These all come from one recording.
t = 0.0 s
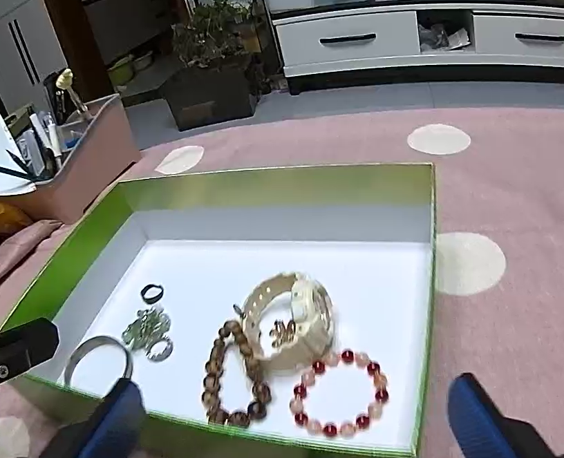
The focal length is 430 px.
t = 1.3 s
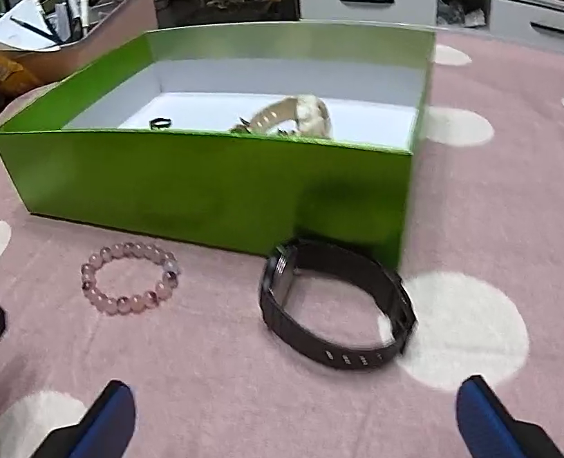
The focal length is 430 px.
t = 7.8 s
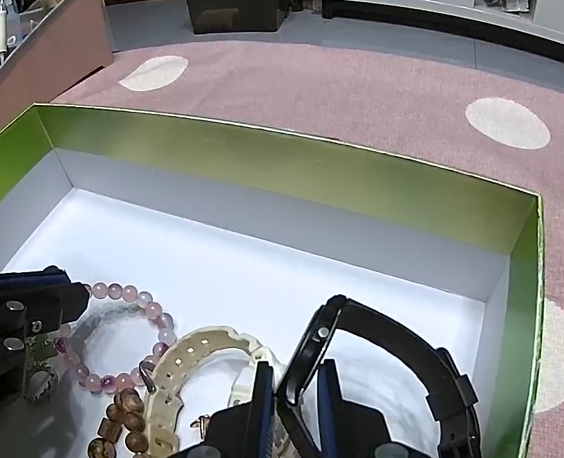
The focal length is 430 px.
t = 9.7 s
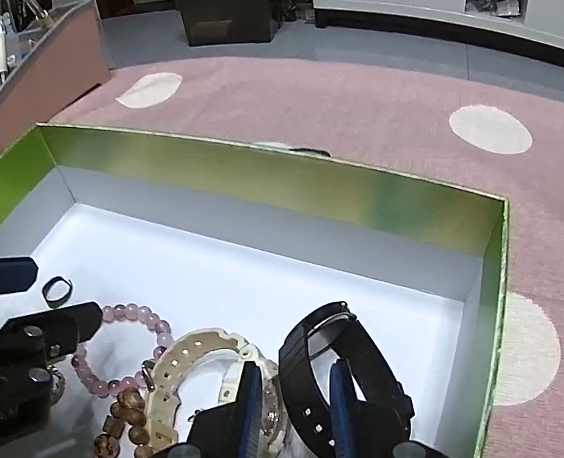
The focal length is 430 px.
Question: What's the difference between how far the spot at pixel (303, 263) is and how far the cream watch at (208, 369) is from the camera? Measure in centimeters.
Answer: 3.9

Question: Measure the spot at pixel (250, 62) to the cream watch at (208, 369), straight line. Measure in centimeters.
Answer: 32.2

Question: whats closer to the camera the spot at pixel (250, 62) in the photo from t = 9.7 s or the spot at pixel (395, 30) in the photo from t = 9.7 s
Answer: spot at pixel (250, 62) in the photo from t = 9.7 s

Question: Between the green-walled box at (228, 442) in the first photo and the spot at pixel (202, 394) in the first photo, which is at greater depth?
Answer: spot at pixel (202, 394) in the first photo

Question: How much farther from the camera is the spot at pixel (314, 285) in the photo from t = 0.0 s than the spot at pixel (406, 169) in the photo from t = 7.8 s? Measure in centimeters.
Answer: 10.4

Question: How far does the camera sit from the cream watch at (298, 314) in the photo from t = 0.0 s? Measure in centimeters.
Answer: 24.7

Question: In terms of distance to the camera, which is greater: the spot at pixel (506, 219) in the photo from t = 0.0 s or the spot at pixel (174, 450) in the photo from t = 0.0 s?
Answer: spot at pixel (506, 219) in the photo from t = 0.0 s

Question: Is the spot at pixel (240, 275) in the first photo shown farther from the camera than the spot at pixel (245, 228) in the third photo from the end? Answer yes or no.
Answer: yes

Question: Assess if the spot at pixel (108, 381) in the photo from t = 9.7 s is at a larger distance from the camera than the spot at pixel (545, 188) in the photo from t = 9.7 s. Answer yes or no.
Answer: no

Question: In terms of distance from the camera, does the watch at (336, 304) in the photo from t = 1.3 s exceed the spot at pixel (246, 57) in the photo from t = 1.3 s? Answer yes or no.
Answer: no

